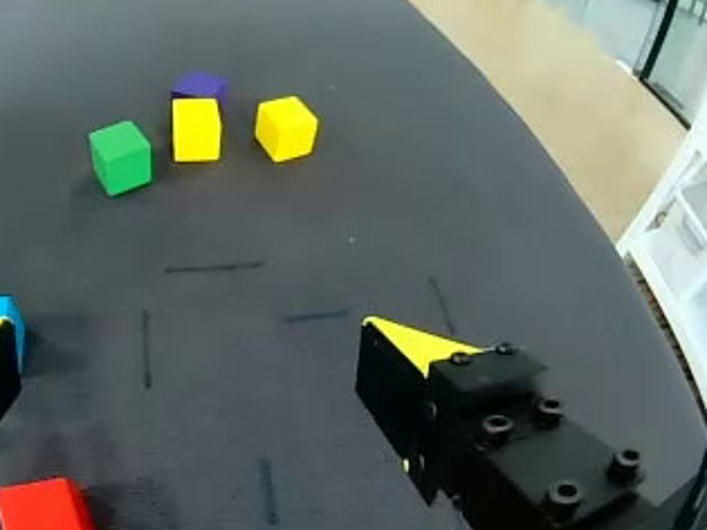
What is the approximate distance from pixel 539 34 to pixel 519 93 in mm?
1036

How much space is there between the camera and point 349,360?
238mm

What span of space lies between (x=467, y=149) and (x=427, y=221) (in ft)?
0.33

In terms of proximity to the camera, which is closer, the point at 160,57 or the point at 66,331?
the point at 66,331

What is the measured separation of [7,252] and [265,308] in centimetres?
14.8

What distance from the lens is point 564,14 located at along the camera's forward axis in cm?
333.9

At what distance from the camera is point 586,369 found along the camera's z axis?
0.27 metres

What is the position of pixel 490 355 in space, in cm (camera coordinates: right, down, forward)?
(2.7, 1.8, 8.7)

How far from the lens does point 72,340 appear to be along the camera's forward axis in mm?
200

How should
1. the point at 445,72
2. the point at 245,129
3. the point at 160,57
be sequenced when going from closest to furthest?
the point at 245,129
the point at 160,57
the point at 445,72

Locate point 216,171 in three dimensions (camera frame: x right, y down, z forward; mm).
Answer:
(-89, -60, 295)

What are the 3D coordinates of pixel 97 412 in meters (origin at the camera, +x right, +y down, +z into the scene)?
(-0.107, 0.071, 0.184)

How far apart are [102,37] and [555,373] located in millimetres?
468

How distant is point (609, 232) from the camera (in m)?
1.64

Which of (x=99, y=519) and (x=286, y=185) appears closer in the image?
(x=99, y=519)

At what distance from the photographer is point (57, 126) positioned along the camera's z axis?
0.917ft

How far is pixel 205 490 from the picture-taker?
0.18m

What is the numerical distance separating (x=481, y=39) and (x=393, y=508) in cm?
273.9

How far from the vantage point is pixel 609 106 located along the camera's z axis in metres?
2.34

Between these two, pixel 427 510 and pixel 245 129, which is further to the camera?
pixel 245 129

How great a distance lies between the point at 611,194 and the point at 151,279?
200.5cm

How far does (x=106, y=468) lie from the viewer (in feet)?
0.56

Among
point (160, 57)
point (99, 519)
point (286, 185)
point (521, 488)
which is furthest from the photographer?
point (160, 57)
